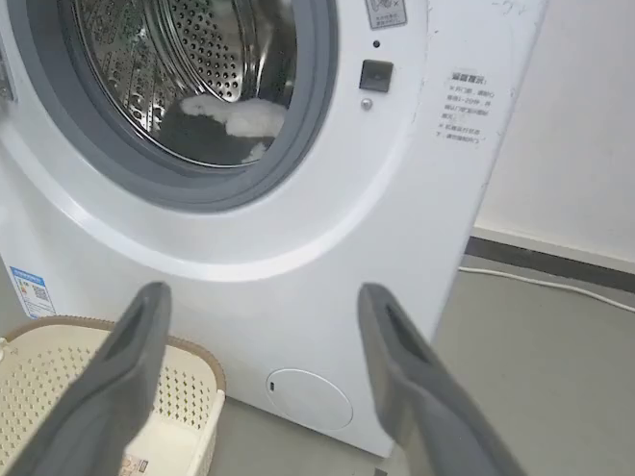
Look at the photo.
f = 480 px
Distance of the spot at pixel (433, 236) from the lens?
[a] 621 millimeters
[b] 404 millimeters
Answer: [b]
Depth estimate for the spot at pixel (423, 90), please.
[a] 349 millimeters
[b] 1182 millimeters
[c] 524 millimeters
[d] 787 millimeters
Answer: [a]
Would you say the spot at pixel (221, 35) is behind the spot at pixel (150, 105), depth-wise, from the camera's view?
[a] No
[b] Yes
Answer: [b]
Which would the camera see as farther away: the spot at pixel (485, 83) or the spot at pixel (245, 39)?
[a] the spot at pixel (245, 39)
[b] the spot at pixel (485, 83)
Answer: [a]
